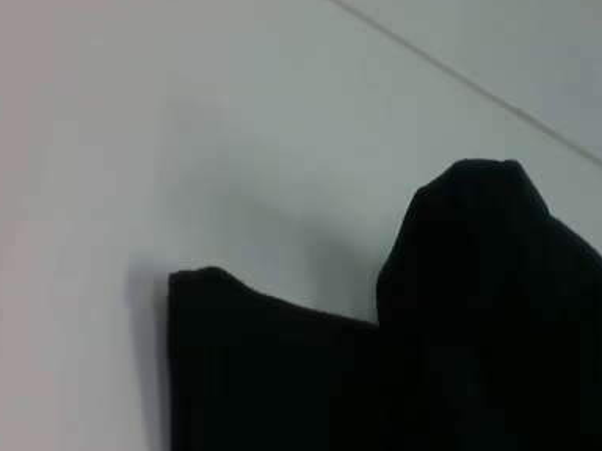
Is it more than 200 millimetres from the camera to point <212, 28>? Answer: yes
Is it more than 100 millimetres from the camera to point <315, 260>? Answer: yes
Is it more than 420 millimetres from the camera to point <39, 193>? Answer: no
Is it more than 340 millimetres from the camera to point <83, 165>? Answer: no
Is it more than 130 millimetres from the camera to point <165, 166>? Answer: yes
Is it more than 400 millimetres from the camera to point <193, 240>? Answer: no
